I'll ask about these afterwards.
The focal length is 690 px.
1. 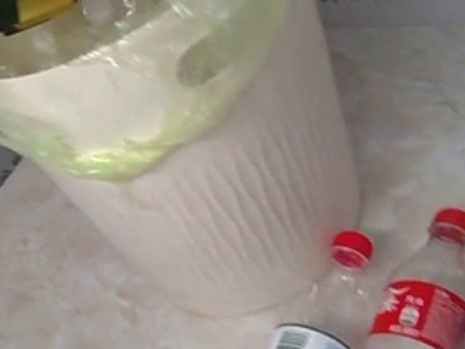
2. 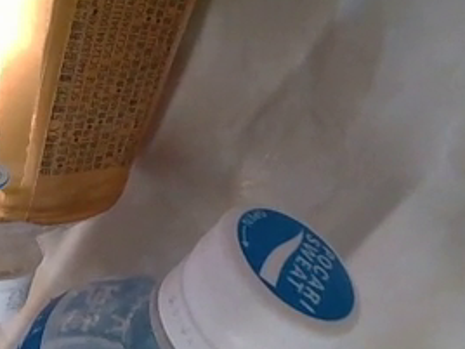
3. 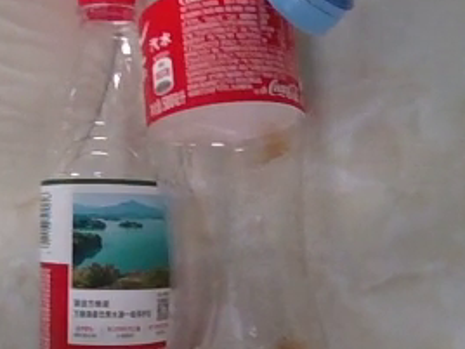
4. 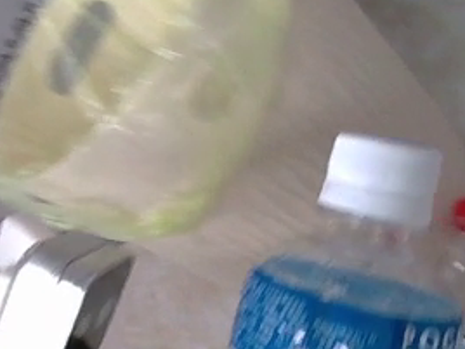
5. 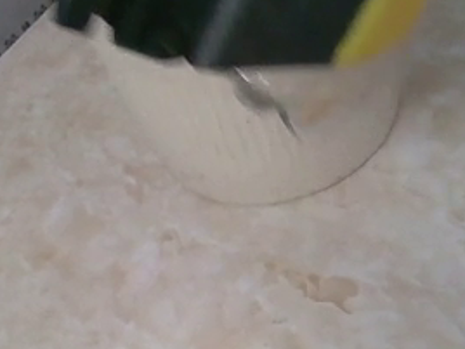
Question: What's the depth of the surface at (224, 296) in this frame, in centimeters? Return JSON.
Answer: {"estimate_cm": 52.4}

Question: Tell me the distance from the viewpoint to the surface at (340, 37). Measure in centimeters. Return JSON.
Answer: {"estimate_cm": 18.0}

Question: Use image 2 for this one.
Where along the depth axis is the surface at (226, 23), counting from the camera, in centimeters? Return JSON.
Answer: {"estimate_cm": 16.2}

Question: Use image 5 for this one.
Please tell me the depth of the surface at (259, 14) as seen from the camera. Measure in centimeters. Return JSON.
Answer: {"estimate_cm": 17.1}

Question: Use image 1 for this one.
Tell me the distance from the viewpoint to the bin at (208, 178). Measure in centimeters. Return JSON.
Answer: {"estimate_cm": 45.9}

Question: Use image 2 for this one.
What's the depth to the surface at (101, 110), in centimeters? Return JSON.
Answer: {"estimate_cm": 14.0}

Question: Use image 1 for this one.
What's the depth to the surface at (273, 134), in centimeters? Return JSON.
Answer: {"estimate_cm": 46.7}

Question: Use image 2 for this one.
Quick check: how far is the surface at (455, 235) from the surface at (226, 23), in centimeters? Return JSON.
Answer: {"estimate_cm": 7.0}

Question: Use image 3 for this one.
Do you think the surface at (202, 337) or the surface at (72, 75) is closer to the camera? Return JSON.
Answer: {"estimate": "surface at (202, 337)"}

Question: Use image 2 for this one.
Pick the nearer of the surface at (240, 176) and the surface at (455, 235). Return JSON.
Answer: {"estimate": "surface at (455, 235)"}

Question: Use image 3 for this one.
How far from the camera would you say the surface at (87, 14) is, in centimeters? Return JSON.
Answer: {"estimate_cm": 33.0}

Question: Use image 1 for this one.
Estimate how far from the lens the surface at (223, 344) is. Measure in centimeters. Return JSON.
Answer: {"estimate_cm": 57.9}

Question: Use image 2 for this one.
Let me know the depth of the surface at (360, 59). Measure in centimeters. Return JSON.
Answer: {"estimate_cm": 14.3}

